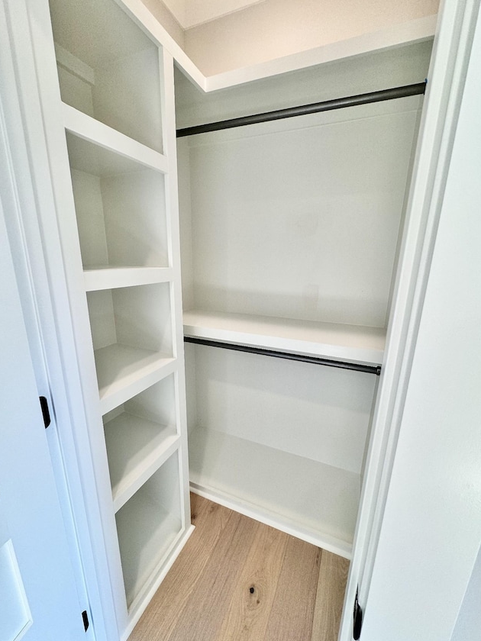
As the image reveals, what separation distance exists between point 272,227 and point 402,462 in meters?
1.20

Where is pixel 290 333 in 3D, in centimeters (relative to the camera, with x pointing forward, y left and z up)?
(115, -23, -6)

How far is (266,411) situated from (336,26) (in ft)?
6.47

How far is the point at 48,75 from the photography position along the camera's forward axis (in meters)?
0.55

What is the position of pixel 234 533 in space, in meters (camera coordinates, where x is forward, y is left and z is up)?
(1.29, 0.03, -1.08)

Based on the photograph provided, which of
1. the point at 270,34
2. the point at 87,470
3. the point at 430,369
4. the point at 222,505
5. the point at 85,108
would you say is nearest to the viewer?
the point at 430,369

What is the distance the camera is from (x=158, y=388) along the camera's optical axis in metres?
1.15

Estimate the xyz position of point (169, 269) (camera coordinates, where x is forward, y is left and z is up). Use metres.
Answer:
(0.96, 0.27, 0.19)

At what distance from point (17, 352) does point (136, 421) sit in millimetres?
832

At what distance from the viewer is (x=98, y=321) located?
1146 millimetres

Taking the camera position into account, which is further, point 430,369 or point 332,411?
point 332,411

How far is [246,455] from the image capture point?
1.68m

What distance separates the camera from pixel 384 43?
2.60 feet

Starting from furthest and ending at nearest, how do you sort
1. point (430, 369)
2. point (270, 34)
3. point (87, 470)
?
point (270, 34)
point (87, 470)
point (430, 369)

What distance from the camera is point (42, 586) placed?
62 cm

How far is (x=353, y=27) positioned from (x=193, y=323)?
1.43 meters

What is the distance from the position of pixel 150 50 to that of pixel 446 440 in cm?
134

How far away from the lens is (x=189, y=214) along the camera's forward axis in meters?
1.55

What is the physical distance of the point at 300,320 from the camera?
1414 millimetres

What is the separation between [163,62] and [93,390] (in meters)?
1.06

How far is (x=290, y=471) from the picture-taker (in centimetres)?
156

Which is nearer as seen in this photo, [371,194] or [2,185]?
[2,185]

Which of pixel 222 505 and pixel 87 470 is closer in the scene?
pixel 87 470
